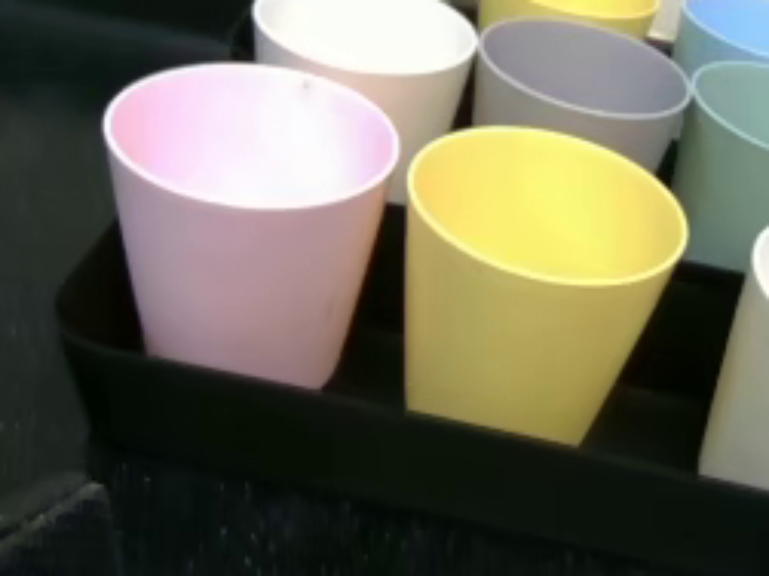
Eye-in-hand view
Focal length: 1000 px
In the image, is the black tray at x=620, y=497 up or down from the pink cup at x=252, y=151?
down
Taking the black tray at x=620, y=497 as the reference point, is the pink cup at x=252, y=151 to the right or to the left in the picture?
left
Would the robot find the yellow cup at x=543, y=222 narrow enough for its fingers, which open to 4 centimeters?
no
Along the camera's axes, how far is it from the yellow cup at x=543, y=222 to the black tray at x=620, y=497 in each of left/right, up/down and forward/back? Use centimeters.
2.1 centimeters right, 7.6 centimeters down, 3.1 centimeters back
